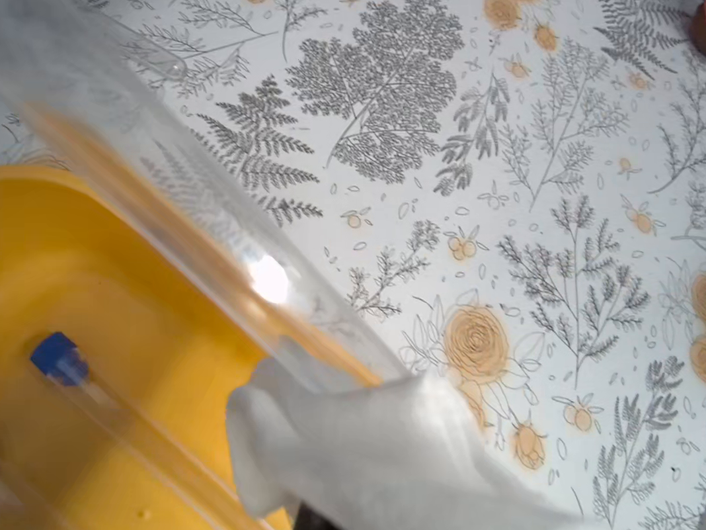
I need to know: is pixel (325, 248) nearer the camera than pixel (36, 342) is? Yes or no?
No
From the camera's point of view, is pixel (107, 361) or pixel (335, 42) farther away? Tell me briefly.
Seen from the camera, of pixel (335, 42) and pixel (107, 361) the further one is pixel (335, 42).
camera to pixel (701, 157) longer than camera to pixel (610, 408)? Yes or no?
Yes
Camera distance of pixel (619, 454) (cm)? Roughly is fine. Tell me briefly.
The camera sees pixel (619, 454) at a depth of 26 cm.
